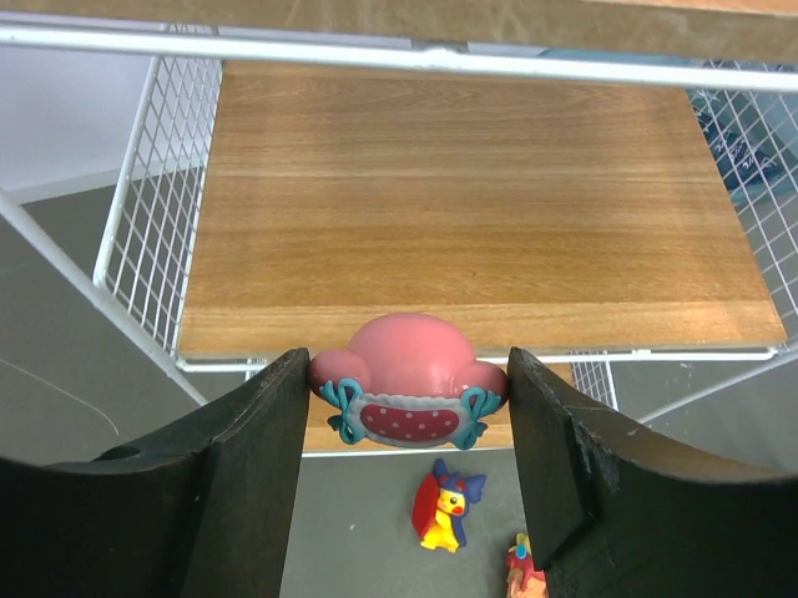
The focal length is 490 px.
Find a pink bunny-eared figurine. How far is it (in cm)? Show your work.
Pixel: (408, 385)
Edges: (309, 375), (506, 384)
Apparent size = sqrt((506 - 309)^2 + (384 - 375)^2) = 197 px
Physical size: about 5.5 cm
Depth = focal length * physical size / apparent size = 490 * 5.5 / 197 = 13.7 cm
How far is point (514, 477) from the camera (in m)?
0.443
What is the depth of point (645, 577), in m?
0.065
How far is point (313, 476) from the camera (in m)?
0.427
